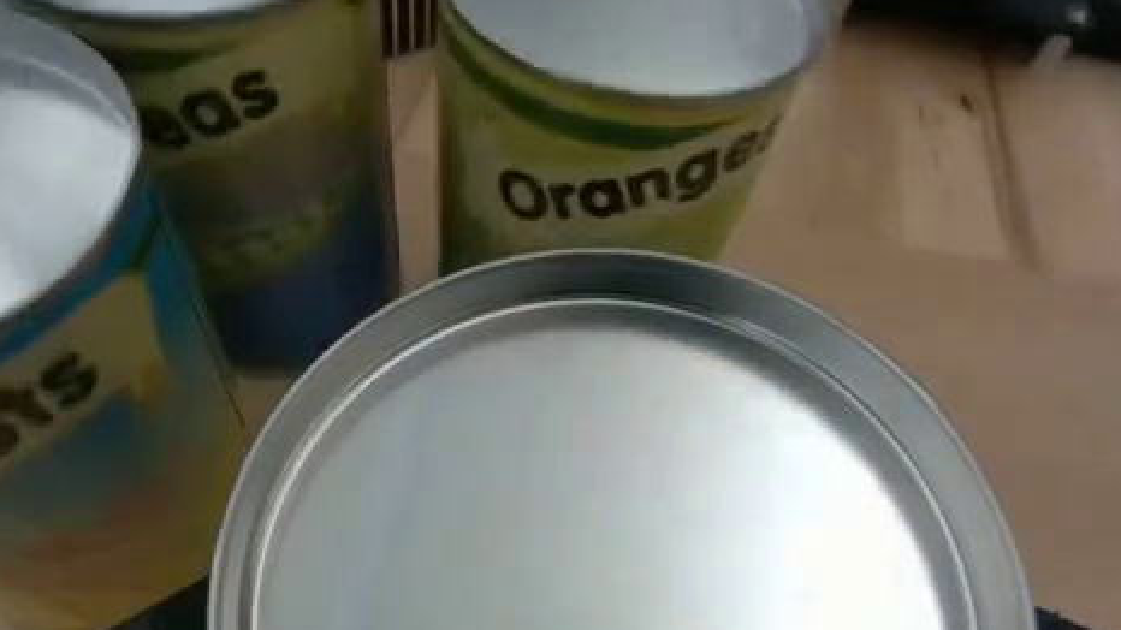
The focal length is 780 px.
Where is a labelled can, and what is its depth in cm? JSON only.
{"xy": [614, 87], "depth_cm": 11.7}
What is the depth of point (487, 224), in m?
0.147
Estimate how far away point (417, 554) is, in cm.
7.8
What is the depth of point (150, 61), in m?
0.120
